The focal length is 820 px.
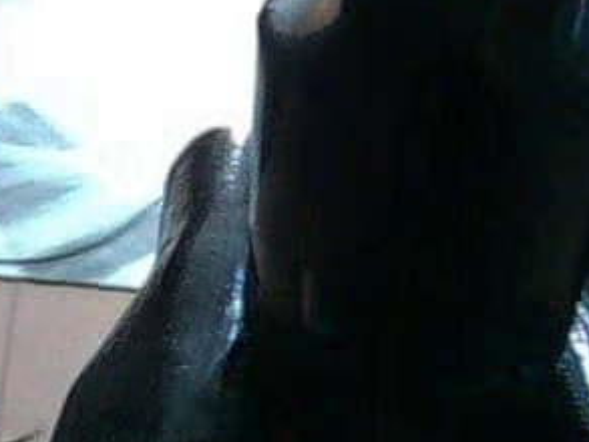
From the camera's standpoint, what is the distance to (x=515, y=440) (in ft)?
0.204

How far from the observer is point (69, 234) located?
124.3 centimetres

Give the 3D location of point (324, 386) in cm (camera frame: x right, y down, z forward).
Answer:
(0.2, 1.2, 5.9)

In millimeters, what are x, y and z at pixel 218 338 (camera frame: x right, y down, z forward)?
(-6, 9, 64)

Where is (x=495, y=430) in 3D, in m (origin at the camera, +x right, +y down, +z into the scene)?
(0.015, 0.015, 0.061)

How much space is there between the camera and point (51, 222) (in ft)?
4.104

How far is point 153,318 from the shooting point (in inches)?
2.57

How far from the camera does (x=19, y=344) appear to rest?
106.8cm

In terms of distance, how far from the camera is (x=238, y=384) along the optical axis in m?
0.062

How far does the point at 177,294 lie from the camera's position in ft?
0.220

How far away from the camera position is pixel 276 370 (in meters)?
0.061

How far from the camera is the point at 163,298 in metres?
0.067
